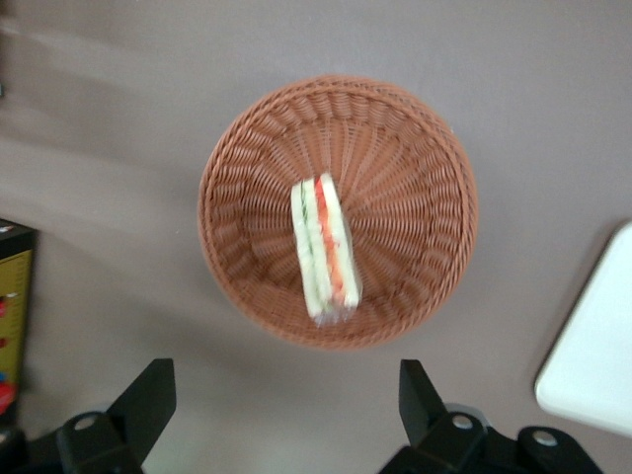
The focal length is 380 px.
depth reading for the basket at x=415, y=159: 42 cm
pixel x=591, y=324 to the basket at x=415, y=159 straight line: 31 cm
pixel x=607, y=339 depth estimate: 48 cm
distance camera to pixel x=418, y=193: 43 cm
measured distance pixel x=418, y=193 to pixel x=607, y=339: 31 cm
pixel x=199, y=82 or pixel x=412, y=455 farther away: Pixel x=199, y=82
pixel x=602, y=94 depth (from camera): 41 cm
measured depth of pixel x=496, y=294: 47 cm
